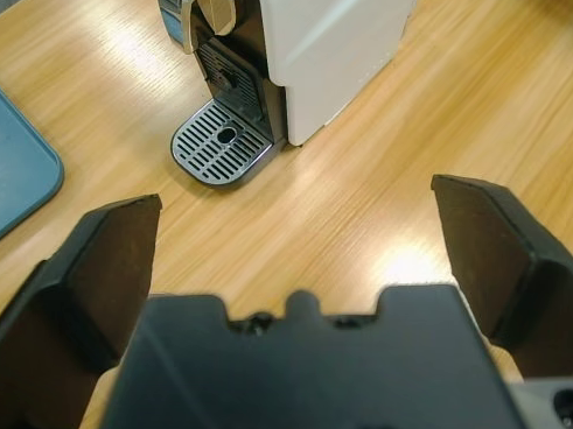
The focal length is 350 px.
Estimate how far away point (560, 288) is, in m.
0.071
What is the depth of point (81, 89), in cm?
38.9
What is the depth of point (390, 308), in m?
0.055
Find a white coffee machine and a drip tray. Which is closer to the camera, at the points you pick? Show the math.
White coffee machine: at (290, 9), depth ≈ 20.8 cm
Drip tray: at (217, 146), depth ≈ 33.5 cm
Depths: 20.8 < 33.5
Answer: white coffee machine
